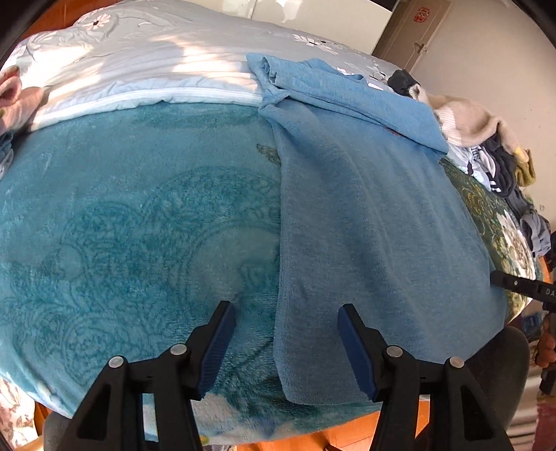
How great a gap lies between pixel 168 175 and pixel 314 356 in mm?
159

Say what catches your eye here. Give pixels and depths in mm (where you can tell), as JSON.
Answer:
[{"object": "duvet", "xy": [152, 64]}, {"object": "bed", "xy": [116, 228], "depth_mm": 122}]

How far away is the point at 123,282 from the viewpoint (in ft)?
0.34

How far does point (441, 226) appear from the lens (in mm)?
195

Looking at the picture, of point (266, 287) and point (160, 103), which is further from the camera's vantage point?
point (160, 103)

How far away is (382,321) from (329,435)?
0.08 m

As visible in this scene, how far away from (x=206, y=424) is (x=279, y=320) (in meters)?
0.07

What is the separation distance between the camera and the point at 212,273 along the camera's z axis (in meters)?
0.12

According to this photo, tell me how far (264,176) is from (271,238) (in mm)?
56

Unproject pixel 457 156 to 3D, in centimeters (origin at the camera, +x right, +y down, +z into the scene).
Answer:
(35.4, -14.9, 32.8)

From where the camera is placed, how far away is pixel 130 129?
0.18m

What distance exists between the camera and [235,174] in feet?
0.55

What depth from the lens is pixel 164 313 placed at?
0.338 feet

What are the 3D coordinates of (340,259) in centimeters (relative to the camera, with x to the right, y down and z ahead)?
(4.0, 2.1, 13.9)

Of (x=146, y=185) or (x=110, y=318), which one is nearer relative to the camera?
(x=110, y=318)

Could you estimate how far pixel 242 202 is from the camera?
0.509 feet

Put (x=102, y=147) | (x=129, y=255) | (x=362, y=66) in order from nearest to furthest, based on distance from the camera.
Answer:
1. (x=129, y=255)
2. (x=102, y=147)
3. (x=362, y=66)

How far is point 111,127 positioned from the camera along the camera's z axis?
0.602ft
